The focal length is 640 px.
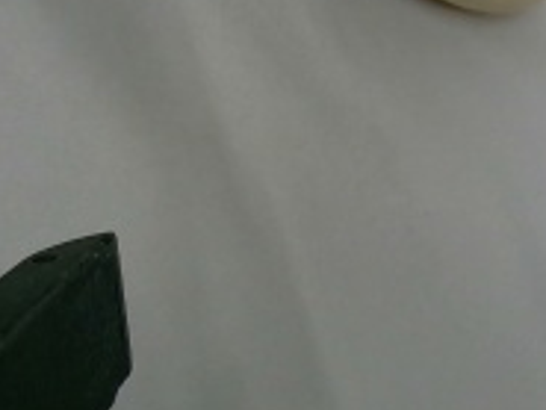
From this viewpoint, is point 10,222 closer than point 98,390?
No

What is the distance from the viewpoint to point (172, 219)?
6.04 inches

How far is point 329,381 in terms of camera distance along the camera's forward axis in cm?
15.4

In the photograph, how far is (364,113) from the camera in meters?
0.188

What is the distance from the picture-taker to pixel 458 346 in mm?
173

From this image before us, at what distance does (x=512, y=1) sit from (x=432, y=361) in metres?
0.126

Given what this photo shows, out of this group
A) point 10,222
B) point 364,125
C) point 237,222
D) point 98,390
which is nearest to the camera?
point 98,390

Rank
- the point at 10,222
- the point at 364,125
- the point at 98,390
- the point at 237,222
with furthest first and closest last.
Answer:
the point at 364,125, the point at 237,222, the point at 10,222, the point at 98,390

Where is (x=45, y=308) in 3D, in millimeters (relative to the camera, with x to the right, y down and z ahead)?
(-25, 12, 76)

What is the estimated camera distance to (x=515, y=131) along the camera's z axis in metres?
0.214

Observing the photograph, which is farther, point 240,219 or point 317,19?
point 317,19

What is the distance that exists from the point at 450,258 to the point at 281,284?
55mm

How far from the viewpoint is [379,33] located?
20.3 centimetres

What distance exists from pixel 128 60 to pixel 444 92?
100mm

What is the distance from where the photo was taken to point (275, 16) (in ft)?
0.616

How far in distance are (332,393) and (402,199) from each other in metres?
0.060

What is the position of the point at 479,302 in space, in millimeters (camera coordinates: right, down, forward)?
(61, 29, 181)

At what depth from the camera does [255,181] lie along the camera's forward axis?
16.5 cm

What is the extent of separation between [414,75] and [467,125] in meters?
0.024

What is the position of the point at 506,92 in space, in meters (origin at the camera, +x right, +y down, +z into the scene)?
(0.083, -0.040, 0.219)

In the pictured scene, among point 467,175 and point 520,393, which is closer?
point 520,393

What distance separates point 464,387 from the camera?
0.556ft

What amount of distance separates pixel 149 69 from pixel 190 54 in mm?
12
